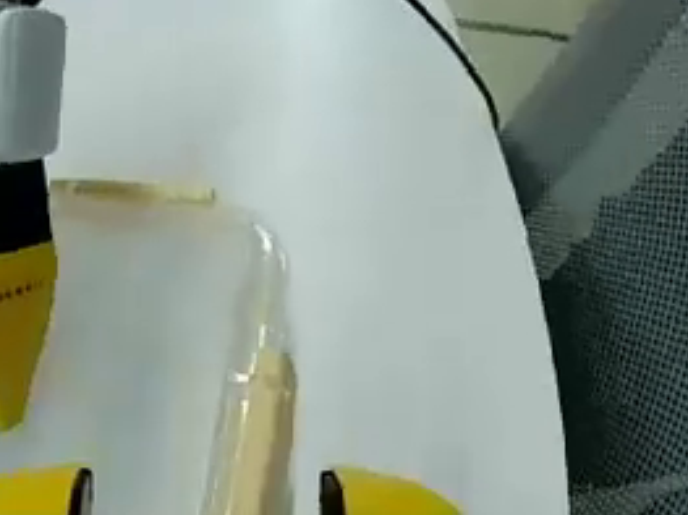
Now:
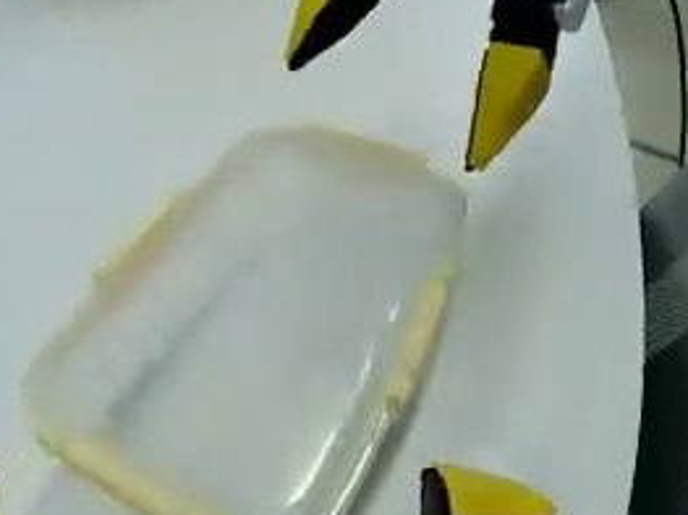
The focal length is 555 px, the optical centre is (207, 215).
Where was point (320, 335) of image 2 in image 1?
[154, 418]
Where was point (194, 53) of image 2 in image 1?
out of view
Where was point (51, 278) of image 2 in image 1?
out of view
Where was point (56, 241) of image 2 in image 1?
out of view
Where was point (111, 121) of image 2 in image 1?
out of view
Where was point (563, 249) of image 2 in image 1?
[420, 216]
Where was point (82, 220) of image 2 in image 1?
out of view
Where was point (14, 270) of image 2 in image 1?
out of view
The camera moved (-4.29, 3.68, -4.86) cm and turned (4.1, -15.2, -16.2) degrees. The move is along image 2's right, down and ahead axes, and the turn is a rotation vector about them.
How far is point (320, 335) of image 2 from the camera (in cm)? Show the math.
Match in image 1: (154, 418)
Lens distortion: too large to triangulate
Depth ≈ 25.0 cm
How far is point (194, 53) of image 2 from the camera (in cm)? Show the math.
Match in image 1: out of view, so can't triangulate
Depth ≈ 48.9 cm
